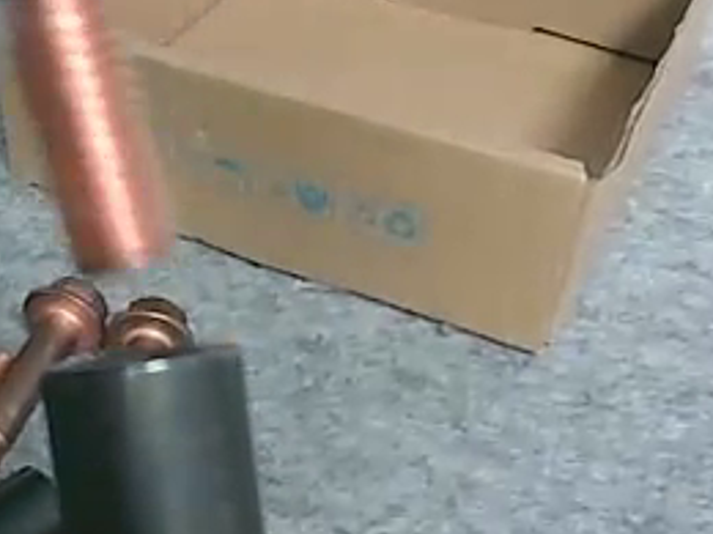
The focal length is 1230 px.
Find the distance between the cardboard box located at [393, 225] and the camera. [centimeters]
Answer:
Roughly 29.1 cm from the viewpoint.
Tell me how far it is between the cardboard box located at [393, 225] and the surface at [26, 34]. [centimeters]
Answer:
It comes to 19.6 cm.
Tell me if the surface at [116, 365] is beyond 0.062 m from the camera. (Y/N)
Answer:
Y
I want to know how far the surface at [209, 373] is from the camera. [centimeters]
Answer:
The depth is 11.7 cm.
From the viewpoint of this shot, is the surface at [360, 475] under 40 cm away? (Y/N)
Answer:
Y
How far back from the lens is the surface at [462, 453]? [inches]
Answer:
10.7 in.
